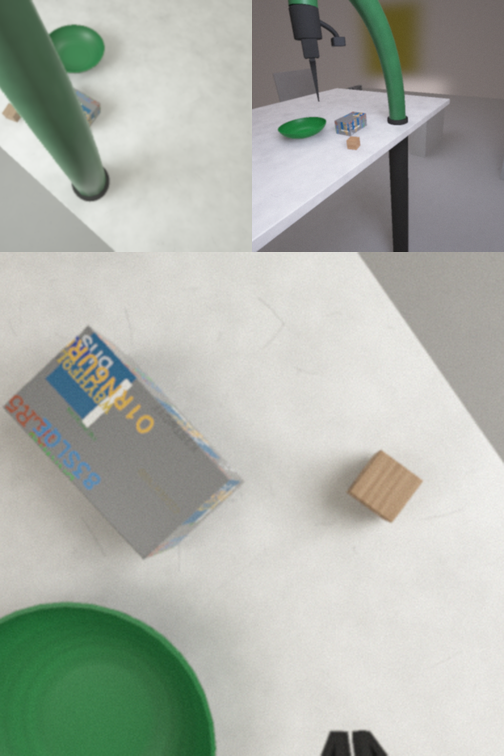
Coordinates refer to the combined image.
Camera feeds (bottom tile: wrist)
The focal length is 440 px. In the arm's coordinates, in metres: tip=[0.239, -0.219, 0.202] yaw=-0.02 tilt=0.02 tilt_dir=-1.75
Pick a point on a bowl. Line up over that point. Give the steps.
Bowl: pixel (86, 687)
Where the gripper would land: (332, 608)
Gap right in the picture ~ -0.171 m
Gap up in the picture ~ -0.050 m
Picture right, in the arm's axes = (cos(yaw), sin(yaw)) = (cos(-0.02), sin(-0.02)) = (1.000, -0.020)
Picture up, in the arm's axes = (-sin(yaw), cos(yaw)) = (0.020, 1.000)
Move = gap right * picture right + gap up * picture up = -0.171 * (1.000, -0.020) + (-0.050) * (0.020, 1.000) = (-0.172, -0.047) m
New position = tip + move = (0.239, -0.219) + (-0.172, -0.047) = (0.067, -0.266) m
Length of the move = sqrt((-0.172)**2 + (-0.047)**2) = 0.178 m
Lined up before moving (within 0.02 m)? 0.178 >= 0.02, so no
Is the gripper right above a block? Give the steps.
Block: pixel (385, 486)
Where the gripper would land: (332, 608)
Gap right in the picture ~ 0.033 m
Gap up in the picture ~ 0.083 m
Picture right, in the arm's axes = (cos(yaw), sin(yaw)) = (cos(-0.02), sin(-0.02)) = (1.000, -0.020)
Picture up, in the arm's axes = (-sin(yaw), cos(yaw)) = (0.020, 1.000)
Move = gap right * picture right + gap up * picture up = 0.033 * (1.000, -0.020) + 0.083 * (0.020, 1.000) = (0.035, 0.082) m
New position = tip + move = (0.239, -0.219) + (0.035, 0.082) = (0.274, -0.137) m
Length of the move = sqrt(0.035**2 + 0.082**2) = 0.089 m
Lined up (within 0.02 m)? 0.089 >= 0.02, so no
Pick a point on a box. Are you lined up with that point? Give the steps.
Box: pixel (124, 443)
Where the gripper would land: (332, 608)
Gap right in the picture ~ -0.117 m
Gap up in the picture ~ 0.110 m
Picture right, in the arm's axes = (cos(yaw), sin(yaw)) = (cos(-0.02), sin(-0.02)) = (1.000, -0.020)
Picture up, in the arm's axes = (-sin(yaw), cos(yaw)) = (0.020, 1.000)
Move = gap right * picture right + gap up * picture up = -0.117 * (1.000, -0.020) + 0.110 * (0.020, 1.000) = (-0.115, 0.112) m
New position = tip + move = (0.239, -0.219) + (-0.115, 0.112) = (0.124, -0.107) m
Length of the move = sqrt((-0.115)**2 + 0.112**2) = 0.161 m
Lined up (within 0.02 m)? 0.161 >= 0.02, so no
